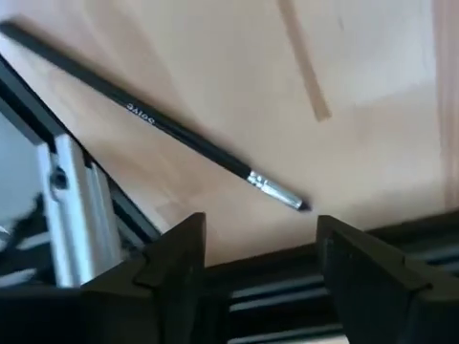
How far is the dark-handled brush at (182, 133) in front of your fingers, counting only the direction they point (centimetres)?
about 3.5 centimetres
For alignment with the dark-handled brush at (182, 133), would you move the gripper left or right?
left
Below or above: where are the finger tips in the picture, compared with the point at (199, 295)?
above
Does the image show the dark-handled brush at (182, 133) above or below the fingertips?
above
